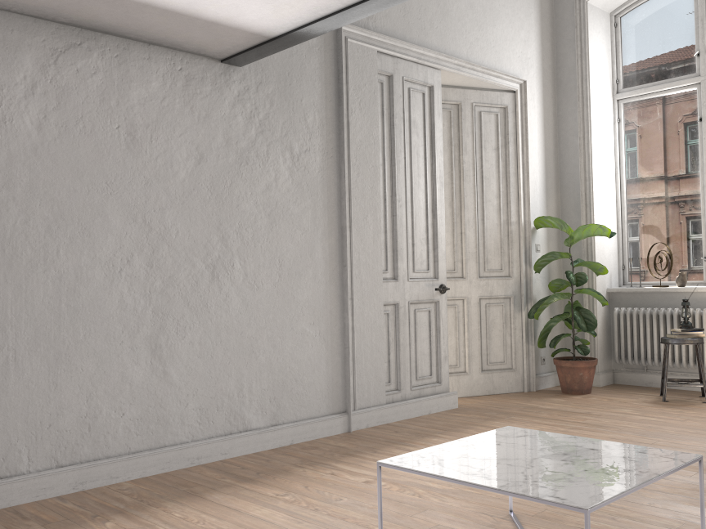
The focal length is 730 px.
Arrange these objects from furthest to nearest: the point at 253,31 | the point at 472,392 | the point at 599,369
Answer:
the point at 599,369 → the point at 472,392 → the point at 253,31

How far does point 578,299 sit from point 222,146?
4136 mm

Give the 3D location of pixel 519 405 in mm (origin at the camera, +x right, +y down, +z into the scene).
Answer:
(1378, 1174, 6010)

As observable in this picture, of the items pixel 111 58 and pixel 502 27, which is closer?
pixel 111 58

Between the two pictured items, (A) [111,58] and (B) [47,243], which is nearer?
(B) [47,243]

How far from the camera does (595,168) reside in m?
7.05

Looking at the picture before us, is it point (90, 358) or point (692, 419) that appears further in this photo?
point (692, 419)

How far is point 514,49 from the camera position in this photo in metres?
6.80

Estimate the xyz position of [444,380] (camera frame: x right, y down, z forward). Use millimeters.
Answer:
(754, 956, 5963)

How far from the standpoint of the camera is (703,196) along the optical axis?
6728mm

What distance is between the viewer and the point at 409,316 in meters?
5.68

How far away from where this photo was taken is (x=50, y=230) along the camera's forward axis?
3.77m

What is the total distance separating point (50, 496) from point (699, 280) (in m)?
5.78

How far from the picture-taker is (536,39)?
23.2ft

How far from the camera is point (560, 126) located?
726 cm

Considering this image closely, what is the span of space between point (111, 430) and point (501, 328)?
384 cm

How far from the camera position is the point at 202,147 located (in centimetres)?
442

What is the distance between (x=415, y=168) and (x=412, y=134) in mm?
276

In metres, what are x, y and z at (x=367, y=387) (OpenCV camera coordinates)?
(0.11, 0.90, 5.32)

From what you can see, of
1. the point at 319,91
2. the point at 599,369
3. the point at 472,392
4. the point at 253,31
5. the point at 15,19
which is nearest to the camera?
the point at 15,19

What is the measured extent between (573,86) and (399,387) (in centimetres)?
362

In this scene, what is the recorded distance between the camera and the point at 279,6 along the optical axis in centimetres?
366

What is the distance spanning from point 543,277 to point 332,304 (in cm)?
276
